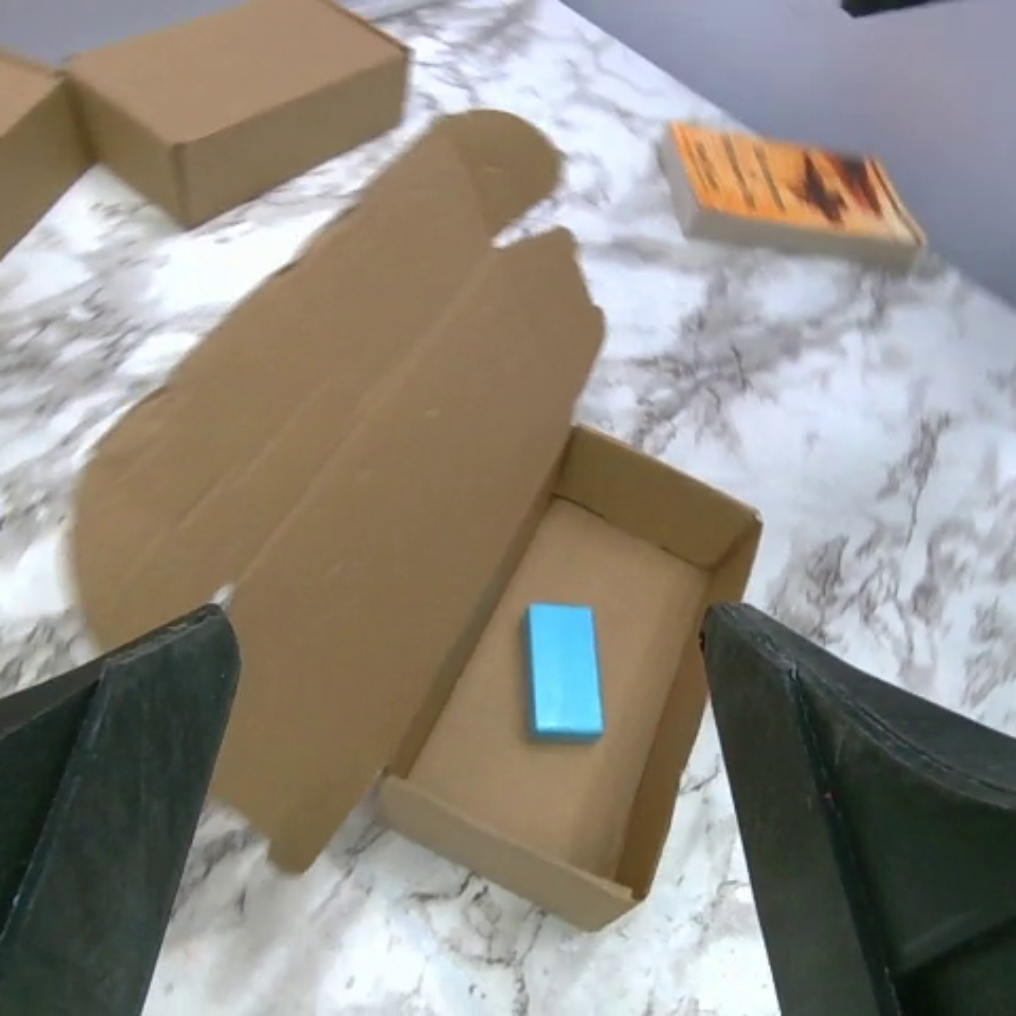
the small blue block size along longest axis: 5.7 cm
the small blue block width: 3.0 cm
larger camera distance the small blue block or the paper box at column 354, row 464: The small blue block
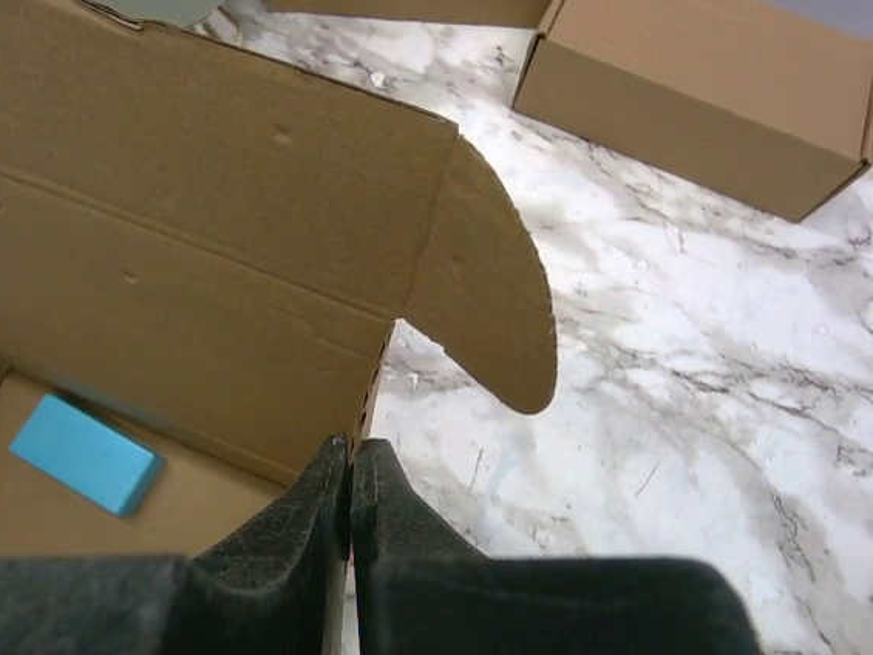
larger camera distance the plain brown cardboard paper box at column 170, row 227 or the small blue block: The small blue block
